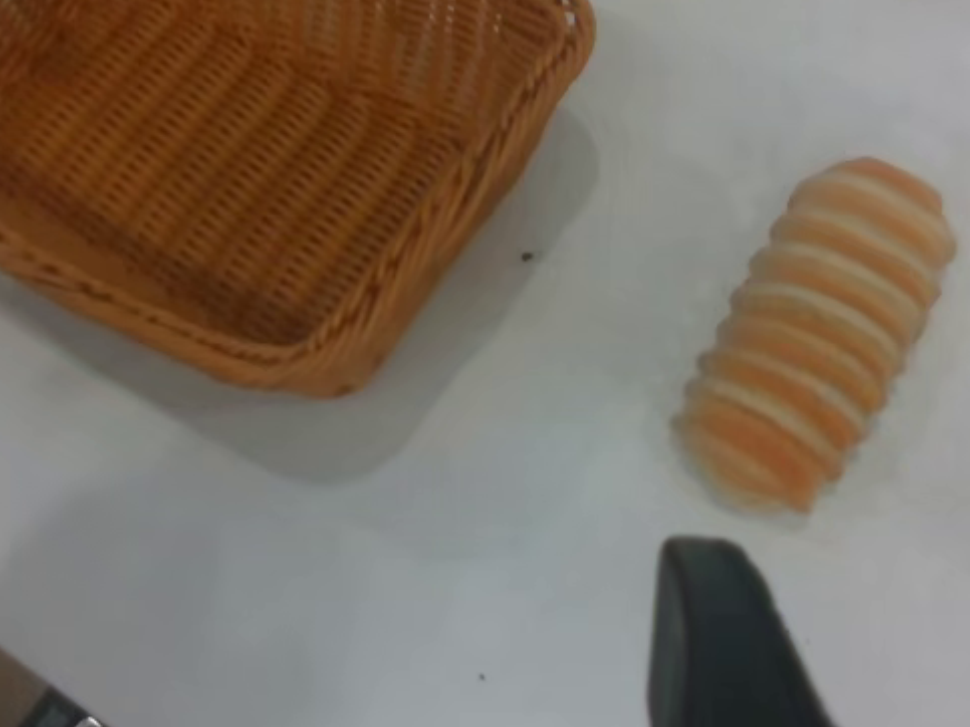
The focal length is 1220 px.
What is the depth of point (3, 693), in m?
1.370
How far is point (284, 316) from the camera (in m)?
0.502
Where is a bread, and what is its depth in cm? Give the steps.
Location: (816, 332)
Endpoints: (735, 292), (896, 377)
Apparent size = √((896 - 735)² + (377 - 292)²) = 182 px
Real size ≈ 6.3 cm
Distance from the camera = focal length × real size / apparent size = 1220 × 6.3 / 182 = 42.2 cm
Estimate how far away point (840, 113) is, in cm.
52.2
